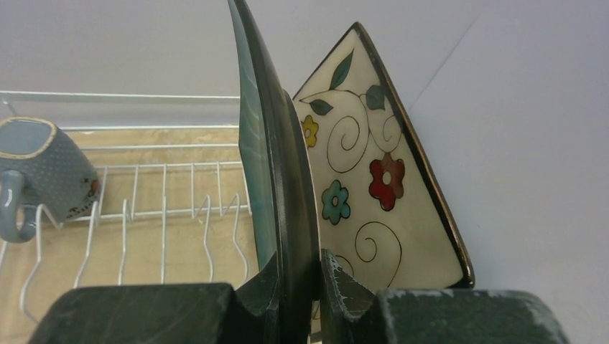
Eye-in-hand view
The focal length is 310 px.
1. How far is the point at (573, 71) from me, looking through this camera?
approx. 30.3 cm
2. Distance between the point at (566, 134) and the point at (183, 170) please
approx. 42.5 cm
3. whether the point at (183, 170) is farther from the viewer than the point at (319, 294)
Answer yes or no.
yes
